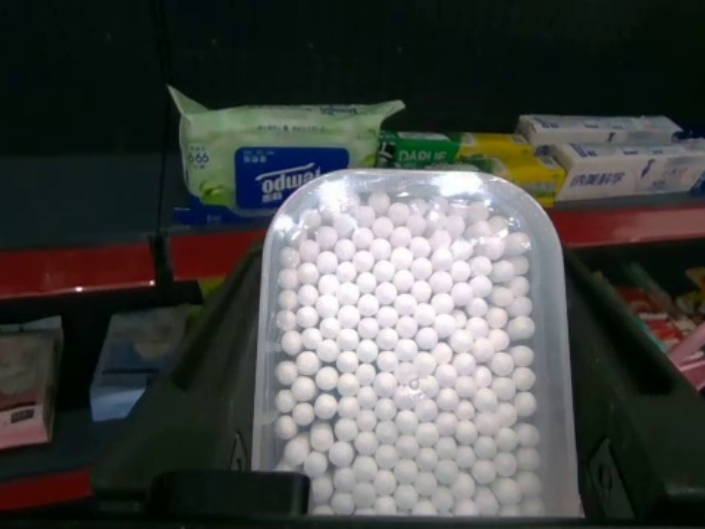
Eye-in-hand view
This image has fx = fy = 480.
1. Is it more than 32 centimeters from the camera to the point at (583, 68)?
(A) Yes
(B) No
A
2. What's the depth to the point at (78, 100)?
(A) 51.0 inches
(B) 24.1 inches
B
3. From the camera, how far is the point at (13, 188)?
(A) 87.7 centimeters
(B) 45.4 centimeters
B
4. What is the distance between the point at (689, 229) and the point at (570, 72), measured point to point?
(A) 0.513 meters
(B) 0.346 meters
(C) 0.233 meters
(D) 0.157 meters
B
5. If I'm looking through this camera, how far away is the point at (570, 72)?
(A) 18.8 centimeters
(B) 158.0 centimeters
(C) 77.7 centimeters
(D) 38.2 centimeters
C
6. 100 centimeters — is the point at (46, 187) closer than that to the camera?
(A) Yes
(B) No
A
